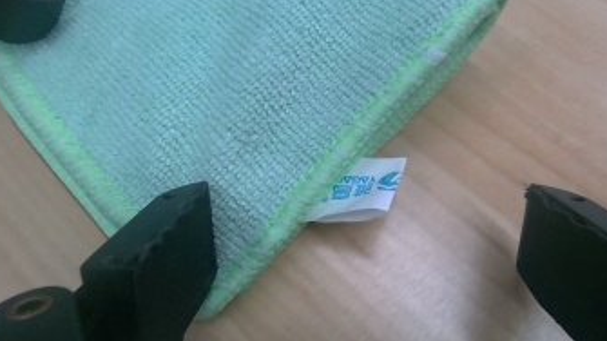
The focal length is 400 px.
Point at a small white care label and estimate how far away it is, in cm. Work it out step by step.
Pixel: (356, 202)
Edge pixels: (356, 164), (356, 220)
Span in the image = 220 − 164 = 56 px
Physical span ≈ 1.3 cm
Depth = focal length × physical span / span in the image = 400 × 1.3 / 56 = 9.3 cm
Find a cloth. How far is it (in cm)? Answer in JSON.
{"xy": [231, 77], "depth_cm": 9.9}
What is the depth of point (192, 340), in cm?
9.8
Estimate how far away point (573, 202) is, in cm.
7.7
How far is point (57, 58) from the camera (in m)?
0.126
